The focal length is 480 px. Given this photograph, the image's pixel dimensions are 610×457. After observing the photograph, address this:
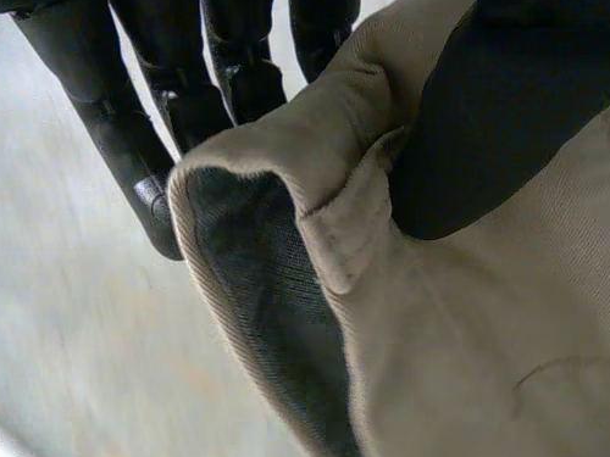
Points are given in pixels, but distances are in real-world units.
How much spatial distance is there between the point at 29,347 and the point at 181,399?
252 millimetres

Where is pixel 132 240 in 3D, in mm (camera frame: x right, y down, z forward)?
(-259, 19, 718)

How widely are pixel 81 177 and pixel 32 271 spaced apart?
0.163m

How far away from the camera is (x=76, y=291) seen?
712 millimetres

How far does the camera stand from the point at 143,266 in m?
0.705

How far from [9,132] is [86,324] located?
0.360m

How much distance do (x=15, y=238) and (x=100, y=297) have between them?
0.607ft

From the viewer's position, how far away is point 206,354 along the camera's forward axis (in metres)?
0.656

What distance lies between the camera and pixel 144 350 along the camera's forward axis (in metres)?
0.671

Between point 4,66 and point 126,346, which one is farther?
point 4,66

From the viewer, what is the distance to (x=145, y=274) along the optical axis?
0.701 metres

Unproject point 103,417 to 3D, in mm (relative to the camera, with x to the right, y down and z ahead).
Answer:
(-282, 265, 656)

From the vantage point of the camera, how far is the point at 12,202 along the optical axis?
2.519ft

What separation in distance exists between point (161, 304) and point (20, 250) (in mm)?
258

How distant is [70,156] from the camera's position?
0.776 m

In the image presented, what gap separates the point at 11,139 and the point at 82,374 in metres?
0.410

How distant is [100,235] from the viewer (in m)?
0.729

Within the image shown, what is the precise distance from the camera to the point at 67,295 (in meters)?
0.713

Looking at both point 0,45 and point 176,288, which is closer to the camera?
point 176,288

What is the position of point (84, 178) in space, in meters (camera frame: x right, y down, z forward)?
(-0.348, -0.079, 0.760)
